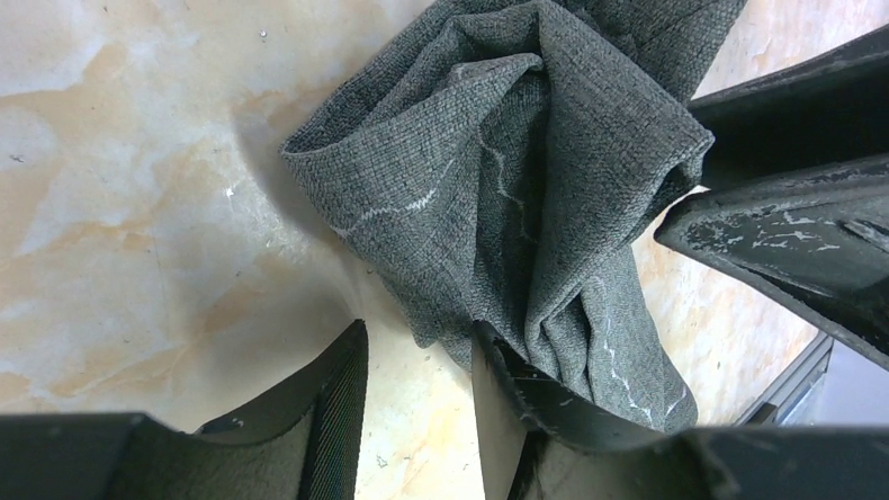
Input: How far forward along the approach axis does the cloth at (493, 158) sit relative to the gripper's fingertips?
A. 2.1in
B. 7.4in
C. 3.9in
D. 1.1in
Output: D
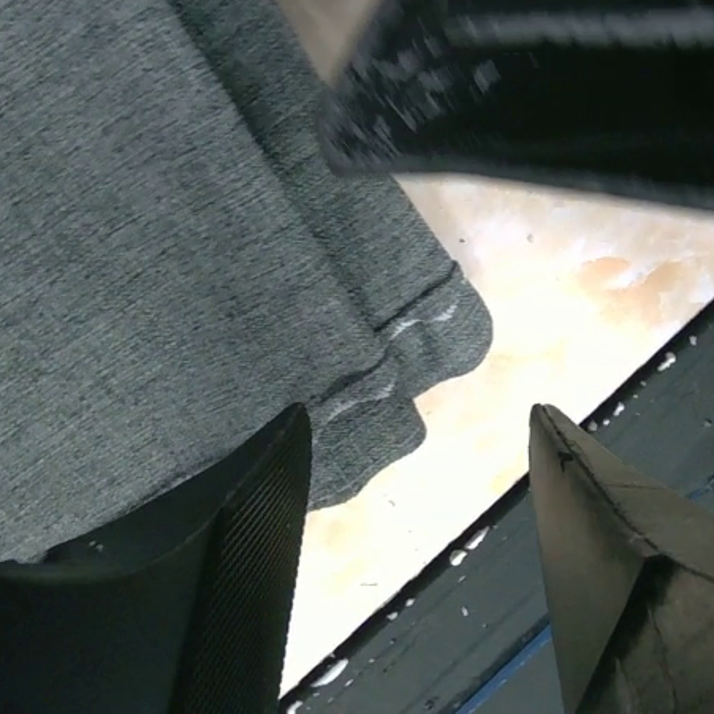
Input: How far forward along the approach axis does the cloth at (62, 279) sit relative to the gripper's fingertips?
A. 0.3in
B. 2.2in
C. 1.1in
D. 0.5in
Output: C
